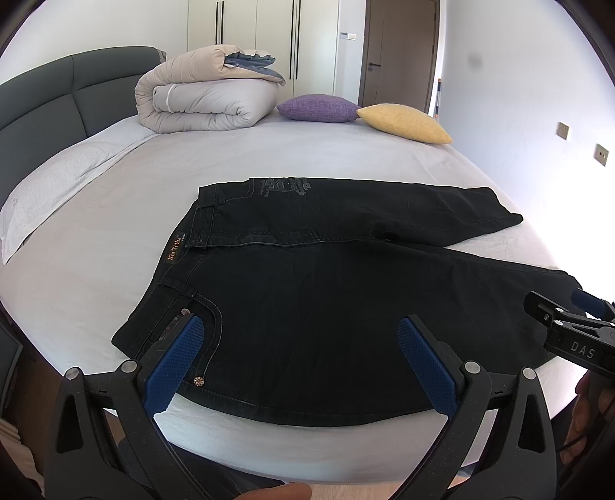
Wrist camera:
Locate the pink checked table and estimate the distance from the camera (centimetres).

I don't see the pink checked table anywhere in the frame.

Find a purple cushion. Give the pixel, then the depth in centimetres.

(315, 108), 101 cm

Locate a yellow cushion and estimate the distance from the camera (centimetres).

(404, 121), 91 cm

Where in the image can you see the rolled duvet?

(204, 96)

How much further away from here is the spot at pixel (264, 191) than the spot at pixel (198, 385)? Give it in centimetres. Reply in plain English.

Approximately 27 cm.

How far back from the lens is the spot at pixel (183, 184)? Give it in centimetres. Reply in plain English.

The spot at pixel (183, 184) sits about 56 cm away.

